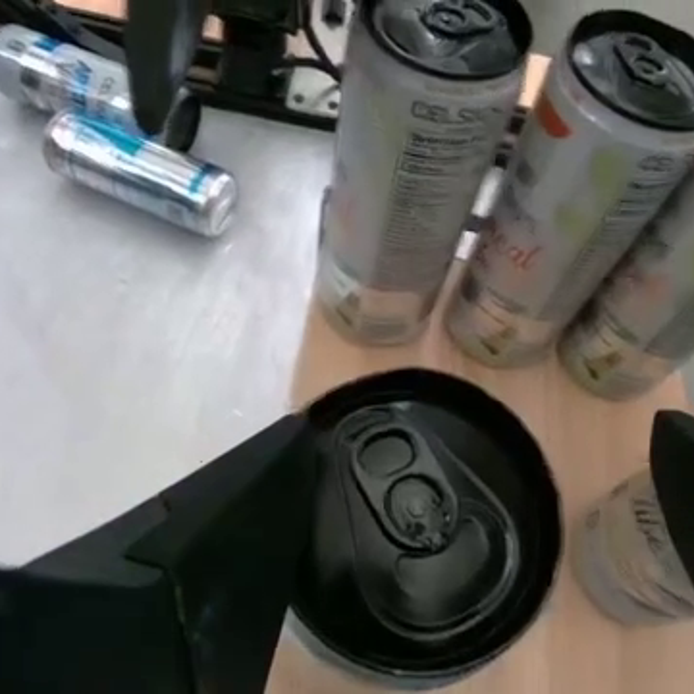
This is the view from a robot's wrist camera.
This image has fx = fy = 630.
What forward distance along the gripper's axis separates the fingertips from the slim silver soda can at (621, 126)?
10.0 cm.
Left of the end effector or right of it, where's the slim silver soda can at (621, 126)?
Right, that's it.
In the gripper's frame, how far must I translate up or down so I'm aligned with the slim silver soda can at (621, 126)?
Move the gripper 5.2 cm up.
